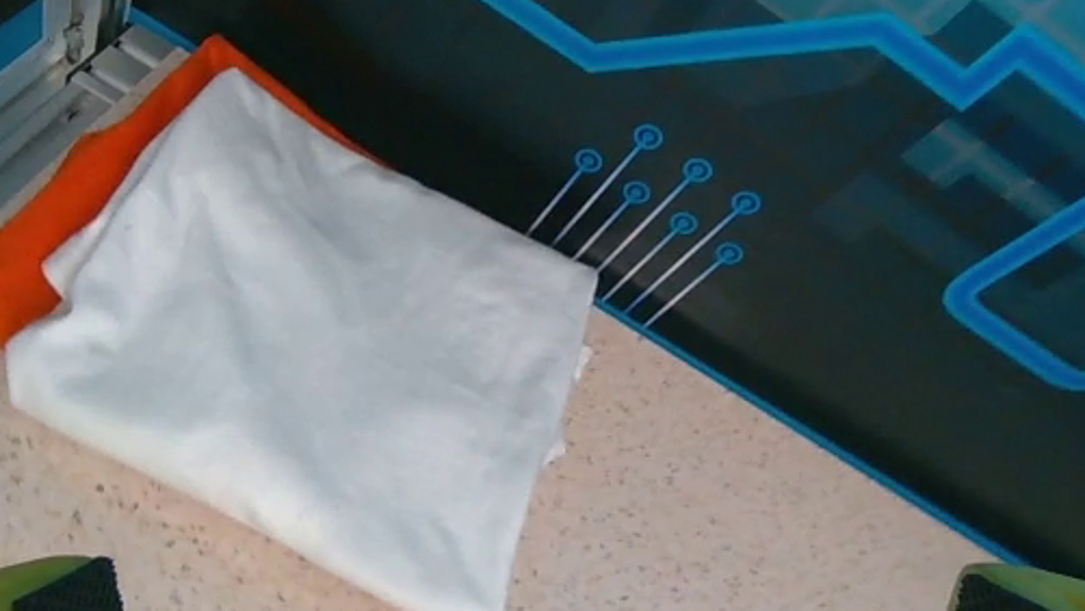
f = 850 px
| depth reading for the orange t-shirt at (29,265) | 39.9 centimeters |
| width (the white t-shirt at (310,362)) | 25.0 centimeters |
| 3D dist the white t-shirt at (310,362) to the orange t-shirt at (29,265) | 14.0 centimeters |
